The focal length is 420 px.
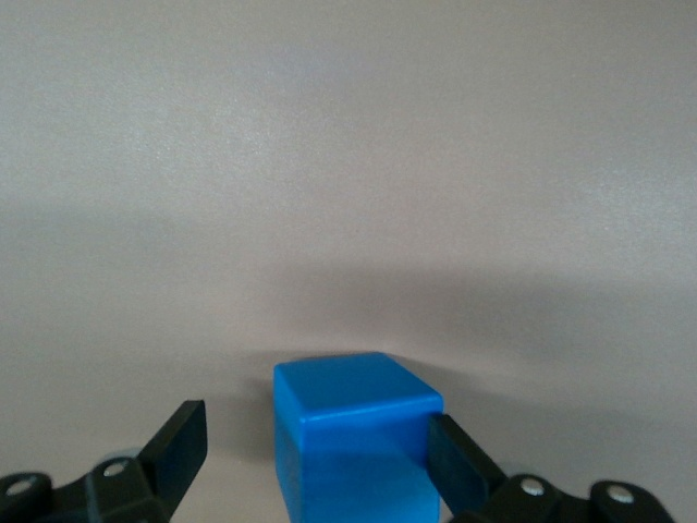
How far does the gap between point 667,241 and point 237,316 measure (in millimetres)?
185

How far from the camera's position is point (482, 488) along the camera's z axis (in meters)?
0.104

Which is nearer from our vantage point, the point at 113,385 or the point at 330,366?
the point at 330,366

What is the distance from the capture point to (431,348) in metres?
0.183

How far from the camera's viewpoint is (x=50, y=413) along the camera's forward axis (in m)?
0.195

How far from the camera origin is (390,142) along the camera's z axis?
0.176 m

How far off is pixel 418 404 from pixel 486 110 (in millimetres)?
119

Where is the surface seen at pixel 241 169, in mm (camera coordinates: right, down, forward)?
(-47, -40, 179)

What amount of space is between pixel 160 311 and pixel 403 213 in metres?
0.116

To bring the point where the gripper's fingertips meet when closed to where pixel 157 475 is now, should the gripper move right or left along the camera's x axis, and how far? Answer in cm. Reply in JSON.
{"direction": "left", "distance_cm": 4.2}

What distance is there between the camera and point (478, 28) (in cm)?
17.0

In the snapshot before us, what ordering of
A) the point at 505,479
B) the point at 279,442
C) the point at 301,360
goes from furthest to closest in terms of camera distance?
the point at 301,360, the point at 279,442, the point at 505,479

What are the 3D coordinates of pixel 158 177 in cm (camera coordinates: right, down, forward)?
(-8.3, -3.7, 18.1)

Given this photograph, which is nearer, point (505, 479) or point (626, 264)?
point (505, 479)

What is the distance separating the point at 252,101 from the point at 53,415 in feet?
0.559

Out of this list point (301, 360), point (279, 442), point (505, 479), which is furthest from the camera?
point (301, 360)

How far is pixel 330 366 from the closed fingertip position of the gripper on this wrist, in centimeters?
1.9

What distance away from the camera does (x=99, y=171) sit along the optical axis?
18.2cm

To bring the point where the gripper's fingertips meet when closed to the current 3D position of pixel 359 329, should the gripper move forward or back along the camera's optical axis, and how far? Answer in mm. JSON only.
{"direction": "forward", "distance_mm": 20}

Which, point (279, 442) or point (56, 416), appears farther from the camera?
point (56, 416)

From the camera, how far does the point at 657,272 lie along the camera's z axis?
6.91 inches

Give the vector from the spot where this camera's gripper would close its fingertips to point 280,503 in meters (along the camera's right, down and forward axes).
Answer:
(-0.022, 0.052, 0.030)

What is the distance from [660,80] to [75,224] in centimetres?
25.4

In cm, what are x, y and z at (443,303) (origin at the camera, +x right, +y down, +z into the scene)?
(4.0, 1.7, 18.1)

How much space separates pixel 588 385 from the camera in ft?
0.595

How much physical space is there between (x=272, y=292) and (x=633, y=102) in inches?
6.64

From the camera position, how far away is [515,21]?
16.9 cm
